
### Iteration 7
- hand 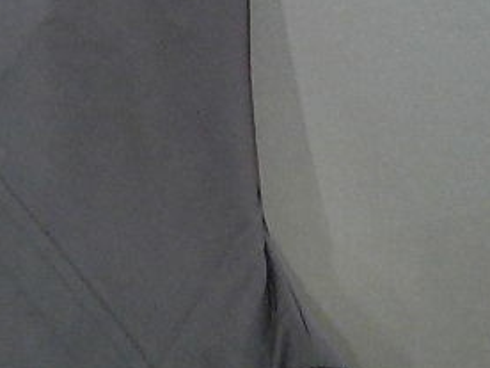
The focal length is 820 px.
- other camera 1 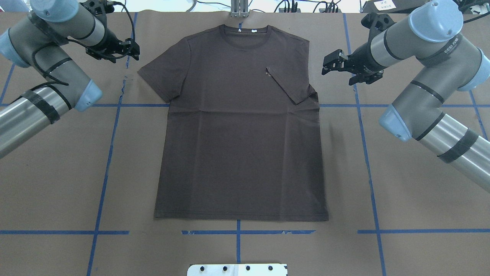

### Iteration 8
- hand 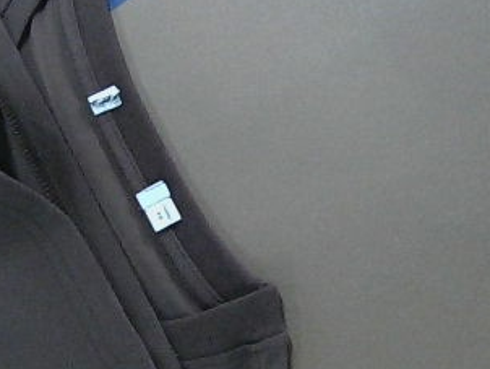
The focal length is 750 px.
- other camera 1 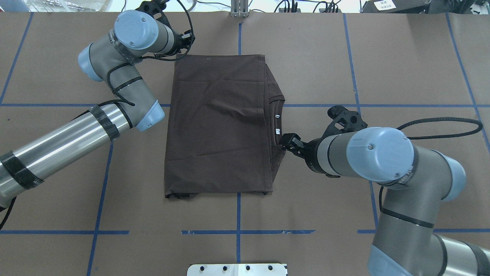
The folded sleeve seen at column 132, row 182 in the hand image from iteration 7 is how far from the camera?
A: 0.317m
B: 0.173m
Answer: A: 0.317m
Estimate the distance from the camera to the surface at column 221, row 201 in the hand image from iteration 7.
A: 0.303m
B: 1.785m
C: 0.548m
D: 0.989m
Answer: A: 0.303m
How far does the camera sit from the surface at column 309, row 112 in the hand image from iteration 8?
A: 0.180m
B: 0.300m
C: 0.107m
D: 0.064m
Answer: B: 0.300m
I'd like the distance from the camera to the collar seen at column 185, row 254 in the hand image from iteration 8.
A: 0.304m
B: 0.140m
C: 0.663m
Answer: A: 0.304m
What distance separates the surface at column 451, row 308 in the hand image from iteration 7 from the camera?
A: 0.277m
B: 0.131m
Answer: A: 0.277m
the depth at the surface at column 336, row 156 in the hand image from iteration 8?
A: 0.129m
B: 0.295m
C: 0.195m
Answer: B: 0.295m
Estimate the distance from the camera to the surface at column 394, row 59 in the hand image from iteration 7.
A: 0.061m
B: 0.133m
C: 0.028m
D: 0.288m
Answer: D: 0.288m
